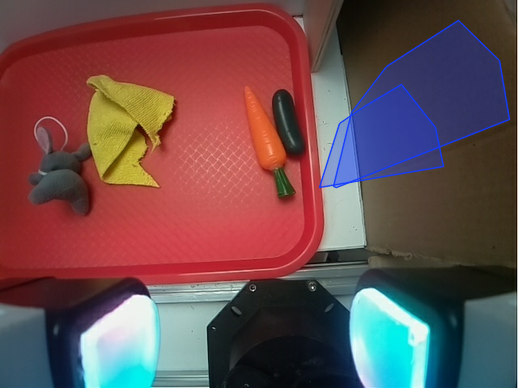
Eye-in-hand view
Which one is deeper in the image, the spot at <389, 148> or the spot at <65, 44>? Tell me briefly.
Looks like the spot at <65, 44>.
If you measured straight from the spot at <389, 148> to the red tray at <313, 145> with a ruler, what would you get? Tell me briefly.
Roughly 7.7 cm in a straight line.
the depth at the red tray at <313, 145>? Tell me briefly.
That's 28.1 cm.
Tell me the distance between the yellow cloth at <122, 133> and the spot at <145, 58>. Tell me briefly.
10.2 cm or so.
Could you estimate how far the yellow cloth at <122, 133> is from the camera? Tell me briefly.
It's roughly 27.2 cm from the lens.
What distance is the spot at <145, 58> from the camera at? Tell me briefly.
Close to 30.2 cm.
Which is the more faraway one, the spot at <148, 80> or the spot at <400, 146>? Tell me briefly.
I think the spot at <148, 80>.
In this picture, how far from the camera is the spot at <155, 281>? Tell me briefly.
It's 27.2 cm away.
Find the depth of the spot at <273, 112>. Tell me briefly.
That's 29.4 cm.
